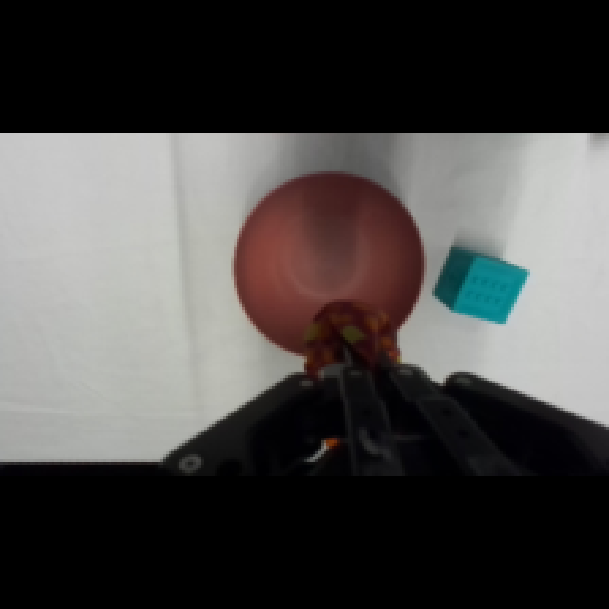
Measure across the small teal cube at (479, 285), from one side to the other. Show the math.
True size ≈ 5.5 cm
Edge pixels: (470, 314), (489, 257)
Size in the image = √((489 − 470)² + (314 − 257)²) = 60 px
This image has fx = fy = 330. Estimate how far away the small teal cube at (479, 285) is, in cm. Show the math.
Depth = focal length × true size ÷ size in the image = 330 × 5.5 ÷ 60 = 30.2 cm
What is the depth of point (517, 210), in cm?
33.3
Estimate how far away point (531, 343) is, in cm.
37.8
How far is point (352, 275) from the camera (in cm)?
35.7
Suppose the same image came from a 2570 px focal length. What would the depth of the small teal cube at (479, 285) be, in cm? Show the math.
Depth = focal length × true size ÷ size in the image = 2570 × 5.5 ÷ 60 = 235.6 cm
